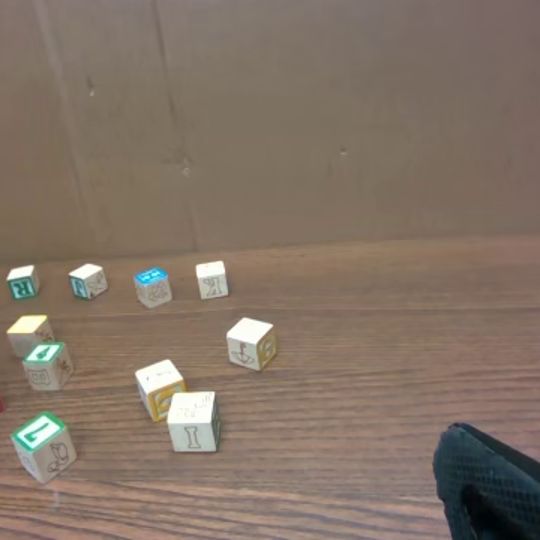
If the robot's rightward approach in the camera view was meant to end in line with the green-faced cube at (47, 365), which error did it make, stopped short or overshot?
A. stopped short B. overshot
B
Would you agree or disagree that, from the camera's view, the green-faced cube at (47, 365) is not on the gripper's right?
A. disagree B. agree
B
